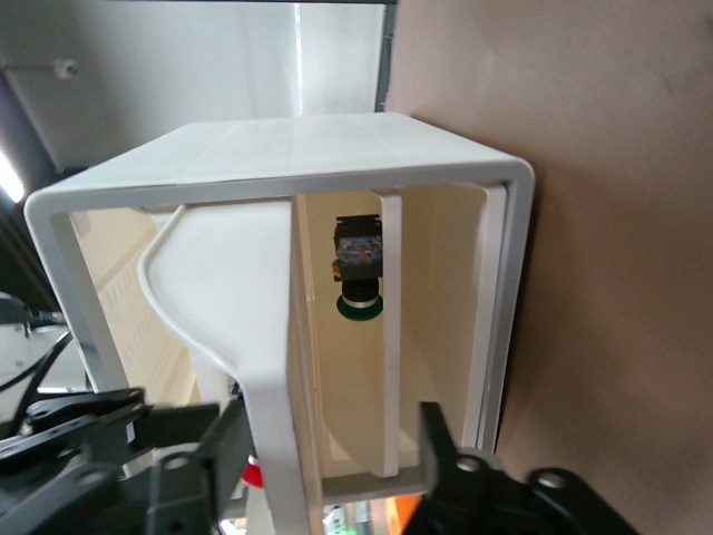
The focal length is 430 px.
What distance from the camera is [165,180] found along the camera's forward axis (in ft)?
0.80

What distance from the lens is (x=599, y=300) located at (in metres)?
0.22

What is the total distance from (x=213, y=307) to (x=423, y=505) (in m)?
0.12

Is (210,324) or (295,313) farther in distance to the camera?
(295,313)

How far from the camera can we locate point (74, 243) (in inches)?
10.13

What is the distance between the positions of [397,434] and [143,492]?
0.27 meters

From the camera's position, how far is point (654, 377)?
0.616ft

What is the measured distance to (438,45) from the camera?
44.2cm

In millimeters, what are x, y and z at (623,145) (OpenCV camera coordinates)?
(122, -59, 198)

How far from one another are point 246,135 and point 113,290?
0.623 feet

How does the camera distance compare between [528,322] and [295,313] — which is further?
[528,322]

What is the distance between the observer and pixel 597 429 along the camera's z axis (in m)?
0.23

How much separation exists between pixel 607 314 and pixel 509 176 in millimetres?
96

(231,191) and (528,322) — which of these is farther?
(528,322)

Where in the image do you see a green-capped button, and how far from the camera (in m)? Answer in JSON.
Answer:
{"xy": [360, 274], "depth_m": 0.318}

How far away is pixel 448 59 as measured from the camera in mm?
415

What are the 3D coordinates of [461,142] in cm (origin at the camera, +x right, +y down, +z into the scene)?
(7.5, -9.7, 32.0)

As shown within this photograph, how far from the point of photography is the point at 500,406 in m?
0.34
